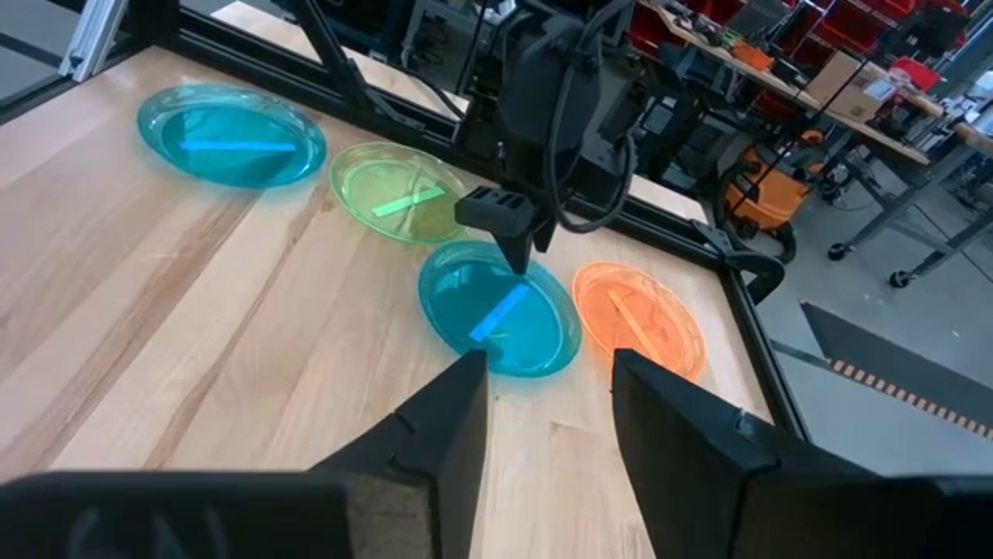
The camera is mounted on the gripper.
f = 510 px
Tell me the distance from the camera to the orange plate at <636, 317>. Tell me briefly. Looks like 53.1 centimeters.
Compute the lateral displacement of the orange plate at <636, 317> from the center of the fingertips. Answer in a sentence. It's 13.4 centimeters to the right.
